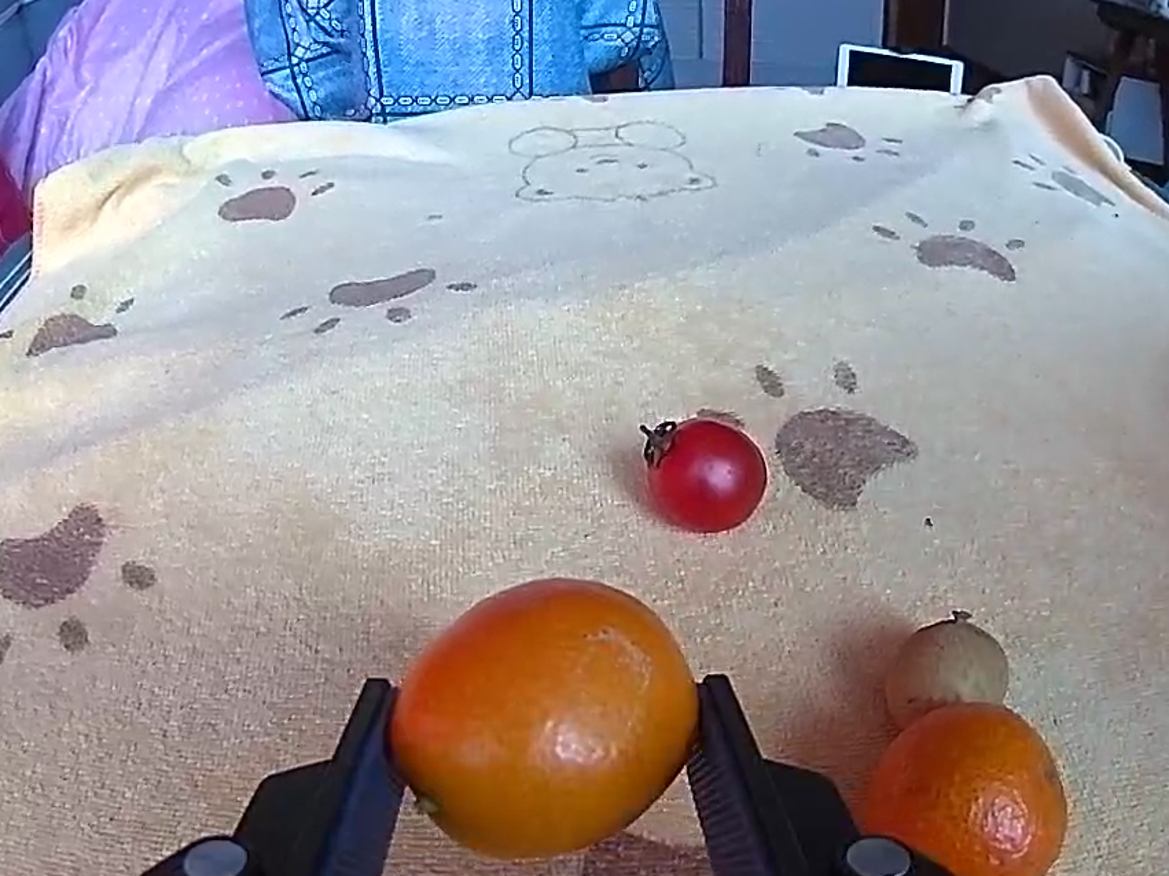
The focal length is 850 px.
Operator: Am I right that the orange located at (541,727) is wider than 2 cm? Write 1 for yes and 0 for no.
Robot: 1
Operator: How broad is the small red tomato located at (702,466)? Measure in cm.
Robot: Probably around 3.1 cm.
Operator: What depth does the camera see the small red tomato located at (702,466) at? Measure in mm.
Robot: Estimated at 208 mm.
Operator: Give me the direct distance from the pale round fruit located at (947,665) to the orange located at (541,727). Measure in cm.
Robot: Roughly 10.0 cm in a straight line.
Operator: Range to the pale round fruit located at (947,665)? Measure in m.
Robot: It's 0.155 m away.
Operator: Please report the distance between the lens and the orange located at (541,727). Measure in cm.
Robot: Approximately 9.7 cm.
